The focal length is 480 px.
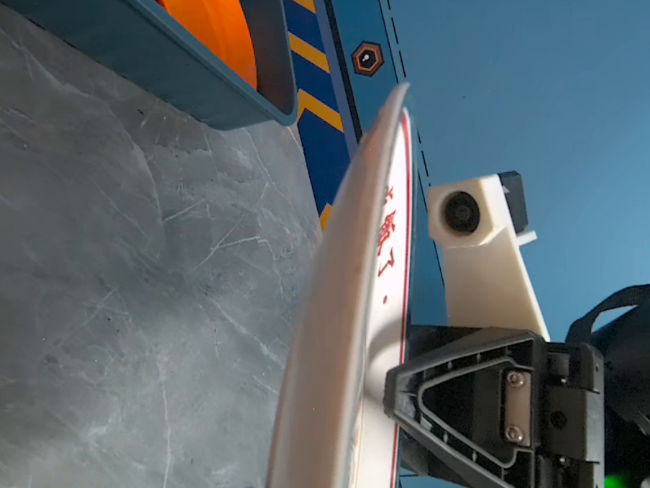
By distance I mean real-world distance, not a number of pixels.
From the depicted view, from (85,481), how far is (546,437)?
0.21 m

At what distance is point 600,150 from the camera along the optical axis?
2.146ft

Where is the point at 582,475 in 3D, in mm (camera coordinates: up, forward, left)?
(-90, 213, -105)

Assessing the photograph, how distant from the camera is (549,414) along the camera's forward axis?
22.5 centimetres

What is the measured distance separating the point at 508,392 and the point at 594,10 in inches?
23.21

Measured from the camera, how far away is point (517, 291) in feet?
0.81

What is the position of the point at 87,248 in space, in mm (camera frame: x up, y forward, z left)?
(-2, 247, 128)

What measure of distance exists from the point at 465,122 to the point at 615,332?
451 millimetres

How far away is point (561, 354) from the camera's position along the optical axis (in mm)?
232

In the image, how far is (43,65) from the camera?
0.795 ft

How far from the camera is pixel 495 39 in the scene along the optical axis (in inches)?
26.08

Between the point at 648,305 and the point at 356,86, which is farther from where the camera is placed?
the point at 356,86

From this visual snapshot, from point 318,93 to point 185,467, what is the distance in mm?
550

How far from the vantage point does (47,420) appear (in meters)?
0.20

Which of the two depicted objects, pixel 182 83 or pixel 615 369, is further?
pixel 182 83

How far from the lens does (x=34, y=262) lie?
21.4 centimetres

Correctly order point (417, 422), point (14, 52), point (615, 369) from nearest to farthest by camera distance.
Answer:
1. point (417, 422)
2. point (14, 52)
3. point (615, 369)

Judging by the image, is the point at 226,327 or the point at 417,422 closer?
the point at 417,422

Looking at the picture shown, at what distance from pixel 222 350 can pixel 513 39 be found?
21.49 inches

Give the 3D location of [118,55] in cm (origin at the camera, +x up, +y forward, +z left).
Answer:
(10.3, 27.1, 12.2)

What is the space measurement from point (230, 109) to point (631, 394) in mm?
296

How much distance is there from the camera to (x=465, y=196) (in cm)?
25.5

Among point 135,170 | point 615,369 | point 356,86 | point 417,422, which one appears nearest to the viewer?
point 417,422
